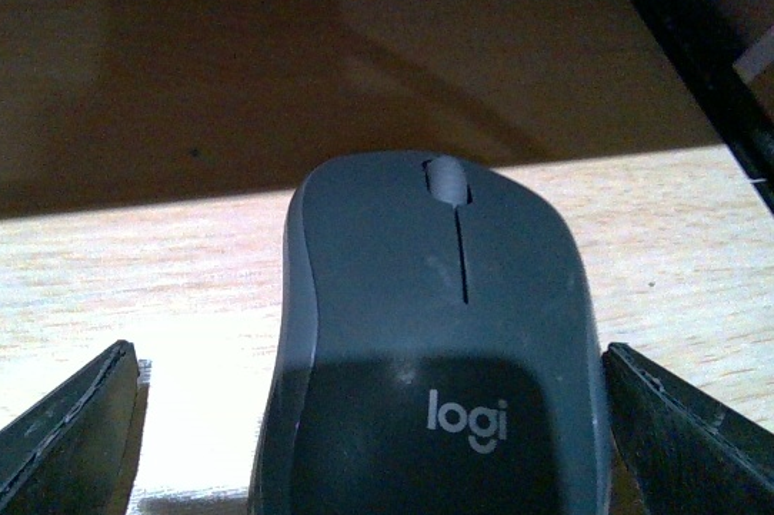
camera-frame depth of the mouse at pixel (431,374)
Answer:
The mouse at pixel (431,374) sits about 8.8 cm away.
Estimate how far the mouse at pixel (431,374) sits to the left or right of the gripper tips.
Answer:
My estimate is 1.0 cm right.
